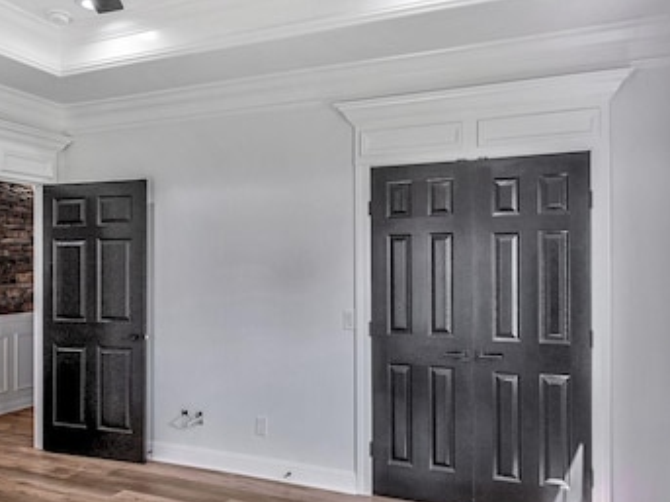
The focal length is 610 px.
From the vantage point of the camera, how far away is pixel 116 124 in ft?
14.6

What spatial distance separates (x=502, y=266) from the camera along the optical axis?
3499mm

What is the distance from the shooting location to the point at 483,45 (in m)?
3.51

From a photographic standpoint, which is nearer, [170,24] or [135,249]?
[170,24]

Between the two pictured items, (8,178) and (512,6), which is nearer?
(512,6)

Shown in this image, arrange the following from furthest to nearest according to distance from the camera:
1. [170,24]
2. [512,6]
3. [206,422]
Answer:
1. [206,422]
2. [170,24]
3. [512,6]

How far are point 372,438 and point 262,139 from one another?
2049mm

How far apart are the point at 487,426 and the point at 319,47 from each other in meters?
2.35

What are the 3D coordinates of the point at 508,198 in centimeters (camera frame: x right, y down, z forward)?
(96, -29, 350)

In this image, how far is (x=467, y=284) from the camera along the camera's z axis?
140 inches

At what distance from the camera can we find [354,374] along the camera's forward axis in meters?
3.81

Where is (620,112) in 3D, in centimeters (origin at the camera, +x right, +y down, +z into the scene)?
(150, -74, 337)

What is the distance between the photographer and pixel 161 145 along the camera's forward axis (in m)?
4.33

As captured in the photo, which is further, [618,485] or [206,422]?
[206,422]

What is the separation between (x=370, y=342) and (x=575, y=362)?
115cm

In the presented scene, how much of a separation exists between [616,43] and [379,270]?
176cm

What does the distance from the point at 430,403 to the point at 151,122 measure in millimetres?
2739

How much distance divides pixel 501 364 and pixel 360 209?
1218mm

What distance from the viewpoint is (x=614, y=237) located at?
3366 millimetres

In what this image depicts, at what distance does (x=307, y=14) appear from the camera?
321 centimetres

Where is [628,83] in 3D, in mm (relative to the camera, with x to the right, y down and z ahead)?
(1536, -887, 3358)

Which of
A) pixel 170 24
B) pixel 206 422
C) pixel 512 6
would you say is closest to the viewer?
pixel 512 6

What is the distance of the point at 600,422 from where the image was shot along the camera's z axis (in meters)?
3.35
